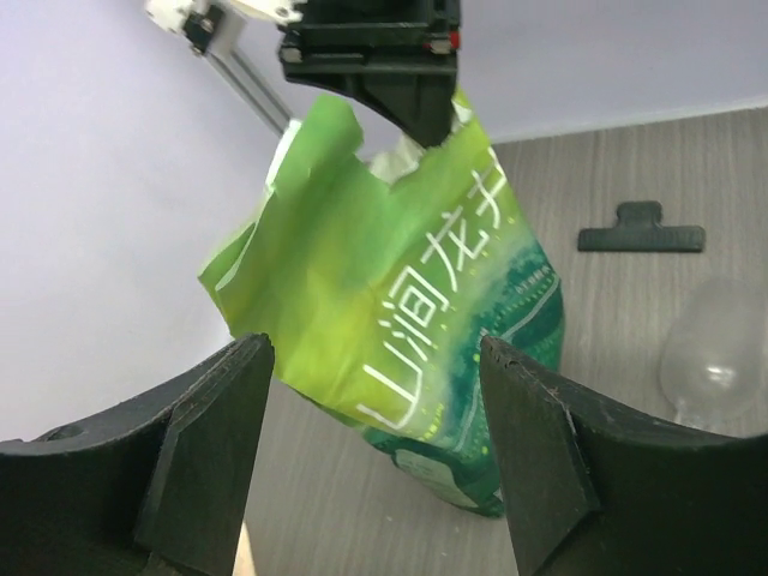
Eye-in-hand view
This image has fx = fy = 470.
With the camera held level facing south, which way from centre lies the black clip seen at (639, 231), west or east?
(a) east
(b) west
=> b
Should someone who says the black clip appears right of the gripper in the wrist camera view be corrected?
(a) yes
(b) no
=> b
